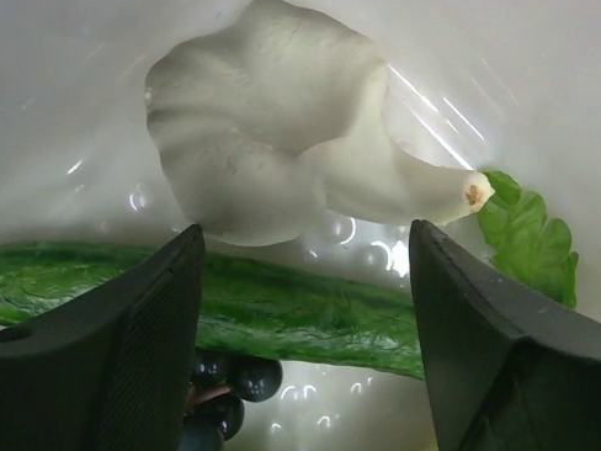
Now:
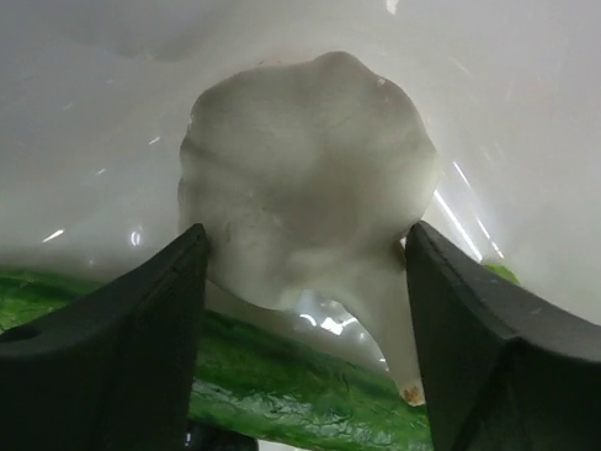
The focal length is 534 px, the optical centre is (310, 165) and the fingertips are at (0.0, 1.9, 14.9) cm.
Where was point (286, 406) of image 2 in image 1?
[290, 325]
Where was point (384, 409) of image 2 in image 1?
[388, 317]
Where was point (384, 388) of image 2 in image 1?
[387, 299]
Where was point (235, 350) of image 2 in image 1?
[235, 282]
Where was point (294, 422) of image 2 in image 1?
[300, 338]
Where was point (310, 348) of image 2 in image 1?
[311, 272]
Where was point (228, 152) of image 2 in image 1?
[199, 100]
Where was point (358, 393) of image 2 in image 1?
[361, 306]
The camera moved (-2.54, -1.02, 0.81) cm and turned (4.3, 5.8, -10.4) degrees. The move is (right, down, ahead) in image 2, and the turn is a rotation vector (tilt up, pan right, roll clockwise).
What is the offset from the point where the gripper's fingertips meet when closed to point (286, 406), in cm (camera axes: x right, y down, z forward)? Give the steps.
Match in image 1: (290, 325)
Lens distortion: small
Corrected for the turn = (290, 325) rotated by (-4.3, -5.8, 10.4) degrees = (201, 360)
Disparity in x = 201 - 286 = -85 px
Pixels from centre = 201 - 310 = -109 px
Depth = (focal length * move right - pixels from centre * move ahead) / disparity = (534 * (-2.54) - (-109) * 0.81) / (-85) = (-1356.36 - (-88.29)) / (-85) = -1268.07 / (-85) = 14.9 cm
Right of the camera = (x - centre x) * depth / focal length = (286 - 310) * 14.9 / 534 = -0.7 cm
Down from the camera = (y - centre y) * depth / focal length = (406 - 165) * 14.9 / 534 = 6.7 cm
Offset = (right, down, depth) - fingertips = (-0.7, 6.7, 14.9) - (0.0, 1.9, 14.9) = (-0.7, 4.8, 0.0) cm
Between the fingers? no
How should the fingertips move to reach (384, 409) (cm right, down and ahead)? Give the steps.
Match in image 1: (388, 317)
Lens distortion: small
Corrected for the turn = (388, 317) rotated by (-4.3, -5.8, 10.4) degrees = (302, 367)
Disparity in x = 302 - 384 = -82 px
Pixels from centre = 302 - 310 = -8 px
Depth = (focal length * move right - pixels from centre * move ahead) / disparity = (534 * (-2.54) - (-8) * 0.81) / (-82) = (-1356.36 - (-6.48)) / (-82) = -1349.88 / (-82) = 16.5 cm
Right of the camera = (x - centre x) * depth / focal length = (384 - 310) * 16.5 / 534 = 2.3 cm
Down from the camera = (y - centre y) * depth / focal length = (409 - 165) * 16.5 / 534 = 7.5 cm
Offset = (right, down, depth) - fingertips = (2.3, 7.5, 16.5) - (0.0, 1.9, 14.9) = (2.3, 5.6, 1.6) cm
Between the fingers? no
